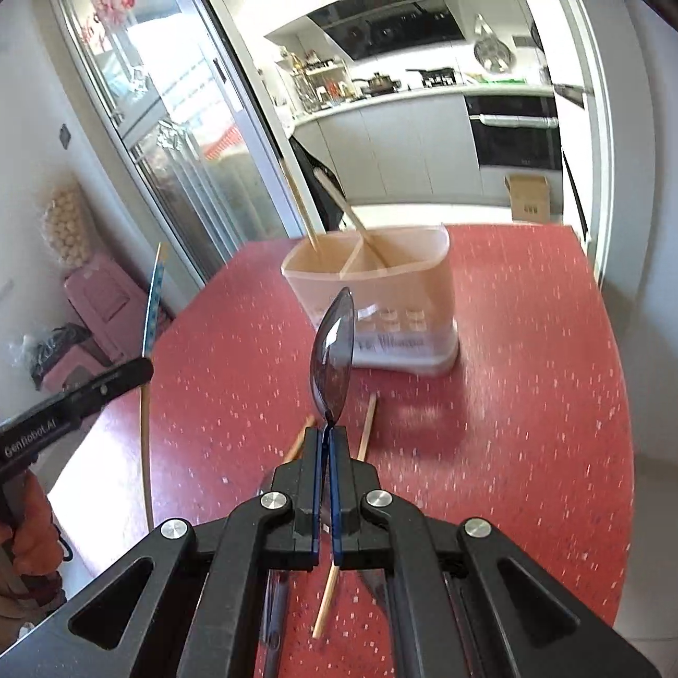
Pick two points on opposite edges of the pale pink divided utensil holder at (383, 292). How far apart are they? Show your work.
Real size ≈ 13.0 cm
Edges: (364, 242), (375, 367)
Apparent size = √((375 − 364)² + (367 − 242)²) = 125 px
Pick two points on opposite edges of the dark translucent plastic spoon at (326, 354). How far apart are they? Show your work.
Real size ≈ 1.7 cm
Edges: (311, 353), (352, 358)
Apparent size = √((352 − 311)² + (358 − 353)²) = 41 px
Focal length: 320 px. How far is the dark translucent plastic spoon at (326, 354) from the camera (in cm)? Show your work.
Distance from the camera = focal length × real size / apparent size = 320 × 1.7 / 41 = 13.3 cm
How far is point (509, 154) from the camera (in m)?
1.290
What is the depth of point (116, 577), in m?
0.047
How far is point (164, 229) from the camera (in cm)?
107.7
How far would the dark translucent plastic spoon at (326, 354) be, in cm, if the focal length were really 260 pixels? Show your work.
Distance from the camera = focal length × real size / apparent size = 260 × 1.7 / 41 = 10.8 cm
